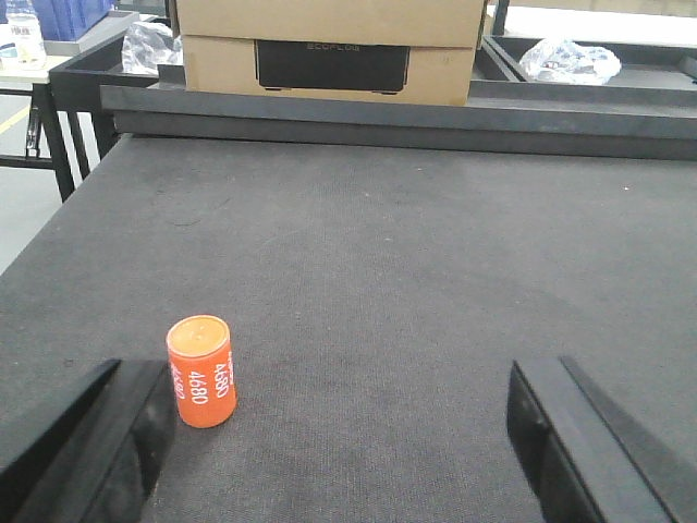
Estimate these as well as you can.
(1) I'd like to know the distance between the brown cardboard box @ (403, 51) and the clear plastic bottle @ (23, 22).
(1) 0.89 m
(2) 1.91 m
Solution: 1
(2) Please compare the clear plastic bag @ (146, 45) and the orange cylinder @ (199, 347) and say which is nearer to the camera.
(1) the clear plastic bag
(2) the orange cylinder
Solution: 2
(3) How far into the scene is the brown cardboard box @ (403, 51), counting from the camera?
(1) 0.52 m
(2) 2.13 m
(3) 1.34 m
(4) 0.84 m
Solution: 4
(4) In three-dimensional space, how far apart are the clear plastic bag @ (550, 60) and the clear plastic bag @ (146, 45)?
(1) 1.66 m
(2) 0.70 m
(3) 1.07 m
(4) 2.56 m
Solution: 3
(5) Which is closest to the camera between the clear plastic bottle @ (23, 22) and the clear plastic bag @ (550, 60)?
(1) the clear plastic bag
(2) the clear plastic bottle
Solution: 2
